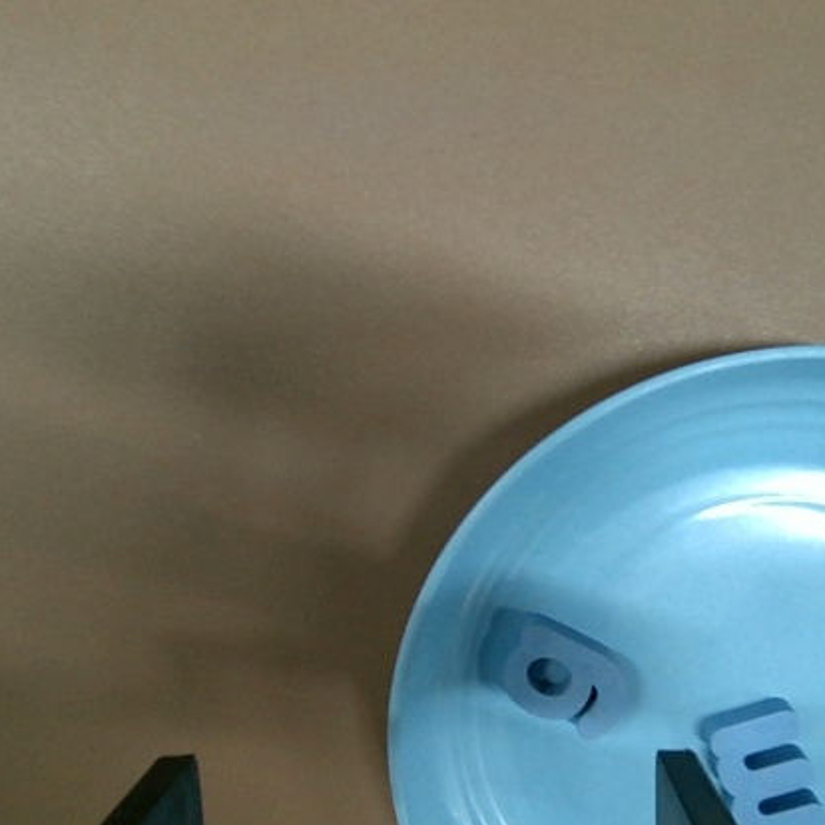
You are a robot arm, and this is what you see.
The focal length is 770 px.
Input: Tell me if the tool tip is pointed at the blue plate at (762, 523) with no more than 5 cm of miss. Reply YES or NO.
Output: NO
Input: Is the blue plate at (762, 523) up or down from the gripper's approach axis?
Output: up
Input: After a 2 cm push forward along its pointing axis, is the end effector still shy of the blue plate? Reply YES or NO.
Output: YES
